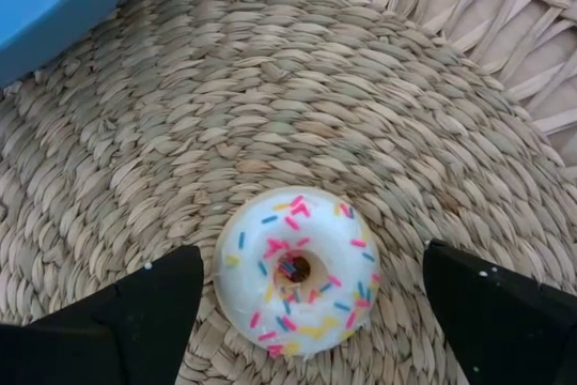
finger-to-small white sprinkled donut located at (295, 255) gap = 12 millimeters
